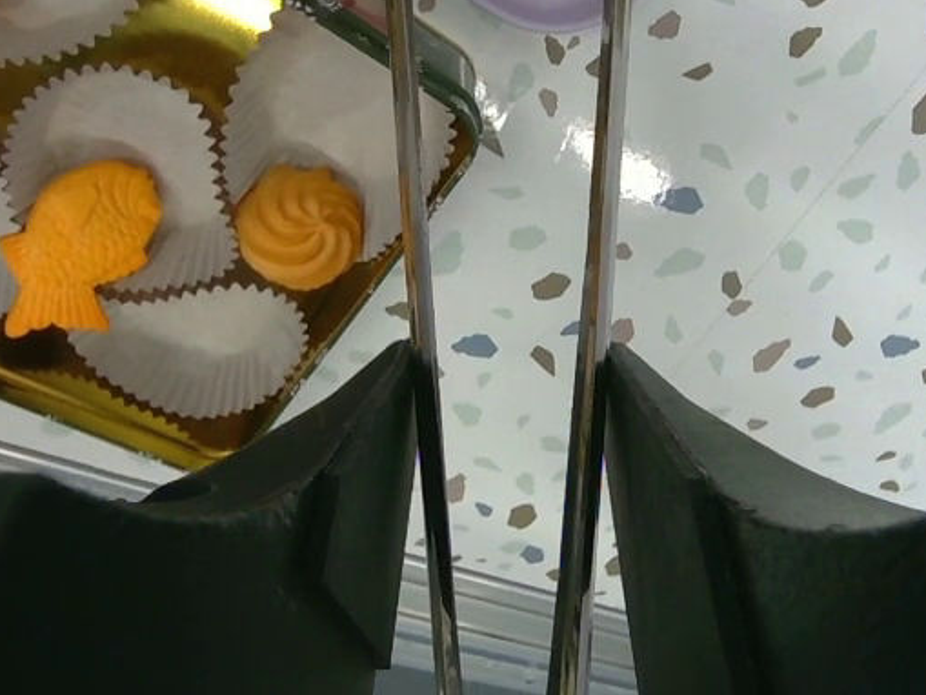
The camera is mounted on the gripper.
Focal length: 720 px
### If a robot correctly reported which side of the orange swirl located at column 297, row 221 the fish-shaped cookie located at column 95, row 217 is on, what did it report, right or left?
left

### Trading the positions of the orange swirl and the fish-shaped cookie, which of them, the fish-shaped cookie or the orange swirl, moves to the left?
the orange swirl

